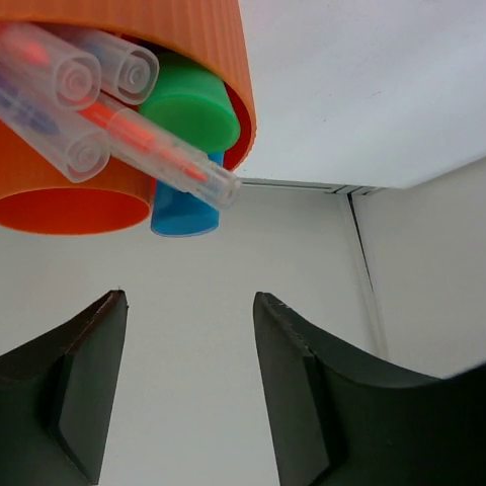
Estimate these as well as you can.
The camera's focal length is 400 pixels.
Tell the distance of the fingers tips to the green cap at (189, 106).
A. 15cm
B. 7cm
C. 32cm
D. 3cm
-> B
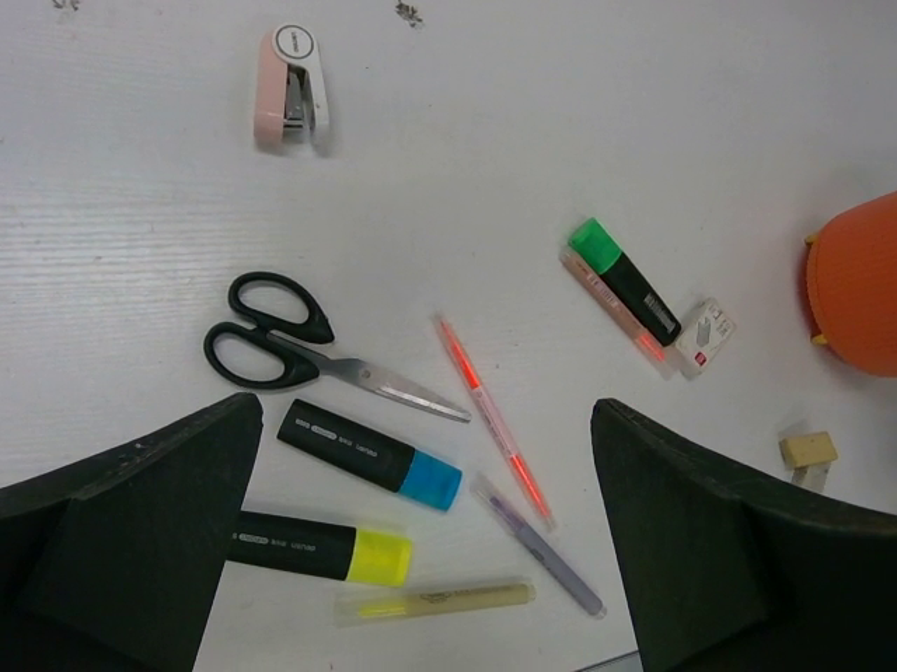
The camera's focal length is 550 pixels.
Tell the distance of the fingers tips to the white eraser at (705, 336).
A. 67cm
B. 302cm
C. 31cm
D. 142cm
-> C
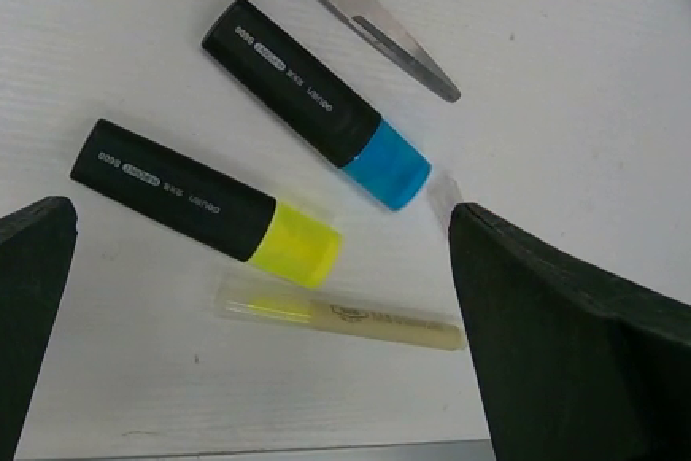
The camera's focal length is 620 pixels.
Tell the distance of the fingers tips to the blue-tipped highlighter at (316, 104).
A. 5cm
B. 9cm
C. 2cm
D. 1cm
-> B
